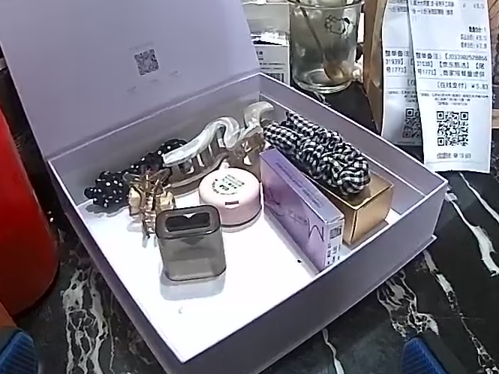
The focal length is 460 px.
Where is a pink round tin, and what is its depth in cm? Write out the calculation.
Position in the image: (232, 197)
Endpoints: (213, 171), (255, 220)
Size in the image = √((255 - 213)² + (220 - 171)²) = 65 px
Actual size ≈ 5.2 cm
Depth = focal length · actual size / size in the image = 460 · 5.2 / 65 = 36.8 cm
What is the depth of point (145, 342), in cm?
29.1
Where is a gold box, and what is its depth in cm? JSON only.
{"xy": [367, 203], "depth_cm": 31.6}
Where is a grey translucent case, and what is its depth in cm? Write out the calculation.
Position in the image: (192, 245)
Endpoints: (185, 207), (195, 281)
Size in the image = √((195 - 185)² + (281 - 207)²) = 75 px
Actual size ≈ 5.5 cm
Depth = focal length · actual size / size in the image = 460 · 5.5 / 75 = 33.7 cm
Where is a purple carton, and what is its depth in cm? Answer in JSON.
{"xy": [303, 218], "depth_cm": 31.4}
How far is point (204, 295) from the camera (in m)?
0.318
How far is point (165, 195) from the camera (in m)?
0.366
